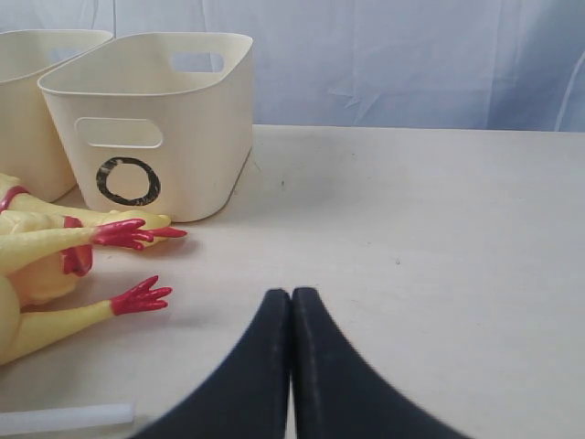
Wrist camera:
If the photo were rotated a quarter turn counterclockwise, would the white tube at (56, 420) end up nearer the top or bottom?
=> Bottom
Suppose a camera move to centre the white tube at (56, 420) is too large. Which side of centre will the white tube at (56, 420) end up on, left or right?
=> Right
